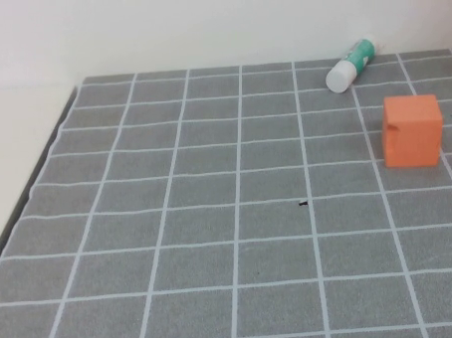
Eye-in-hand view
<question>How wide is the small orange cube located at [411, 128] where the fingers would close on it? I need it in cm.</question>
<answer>3.9cm, roughly.</answer>
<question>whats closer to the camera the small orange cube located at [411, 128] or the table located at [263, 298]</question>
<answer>The closer one is the table.</answer>
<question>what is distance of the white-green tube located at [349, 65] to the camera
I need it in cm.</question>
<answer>Somewhere near 53.4cm.</answer>
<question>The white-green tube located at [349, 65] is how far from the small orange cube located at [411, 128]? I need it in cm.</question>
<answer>I'd say 14.8cm.</answer>
